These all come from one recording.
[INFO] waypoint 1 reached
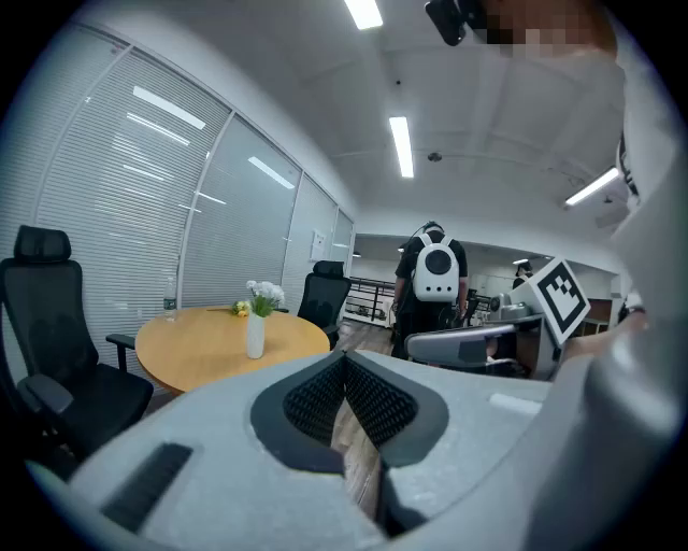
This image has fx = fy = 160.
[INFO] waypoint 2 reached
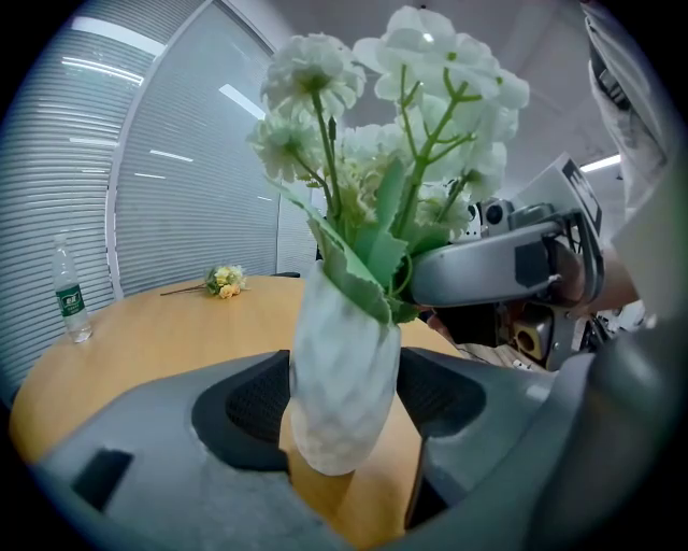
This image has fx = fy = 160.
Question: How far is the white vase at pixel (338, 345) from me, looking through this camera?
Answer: 0.07 m

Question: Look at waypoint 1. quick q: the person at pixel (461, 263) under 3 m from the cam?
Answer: yep

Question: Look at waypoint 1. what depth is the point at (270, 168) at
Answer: 1.44 m

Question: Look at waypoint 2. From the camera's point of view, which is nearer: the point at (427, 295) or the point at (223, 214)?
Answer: the point at (427, 295)

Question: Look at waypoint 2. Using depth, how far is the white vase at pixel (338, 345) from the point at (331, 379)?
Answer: 0.02 m

